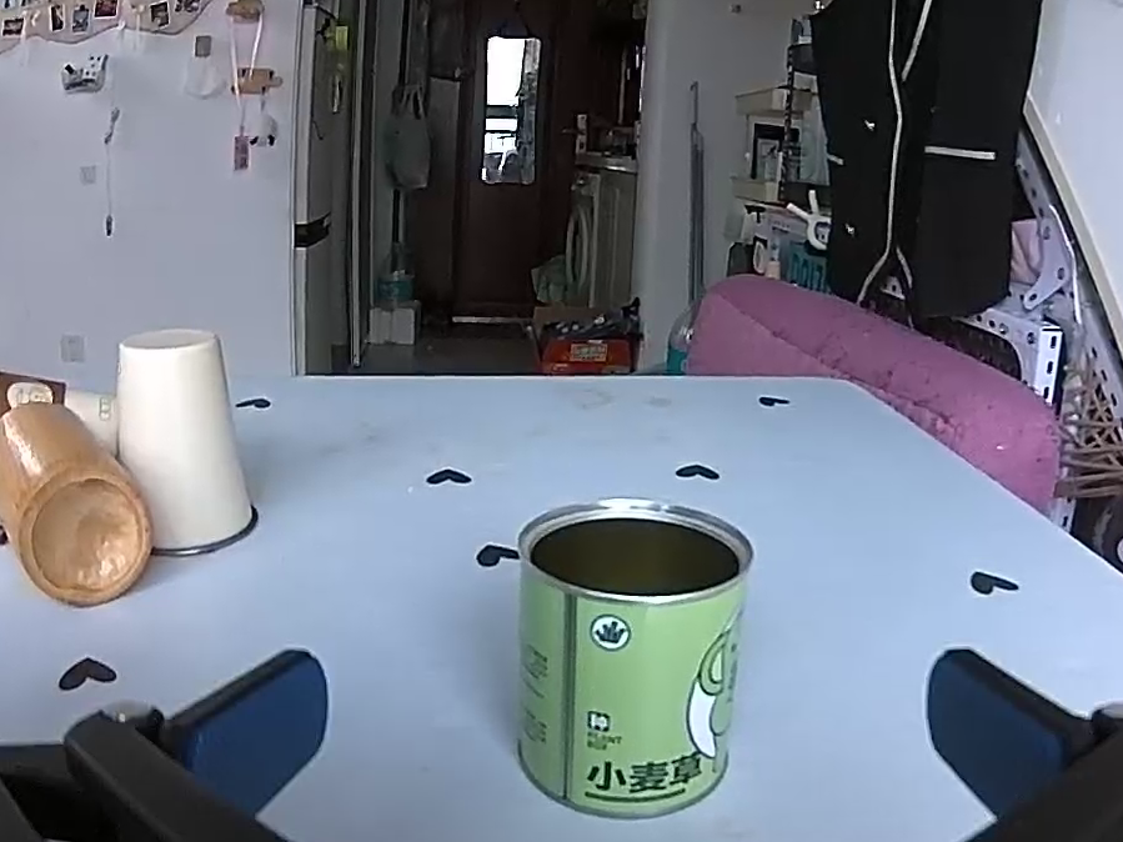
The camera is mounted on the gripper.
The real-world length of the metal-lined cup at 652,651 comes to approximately four inches.
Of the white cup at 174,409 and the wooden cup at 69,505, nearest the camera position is the wooden cup.
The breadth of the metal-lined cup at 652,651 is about three inches.
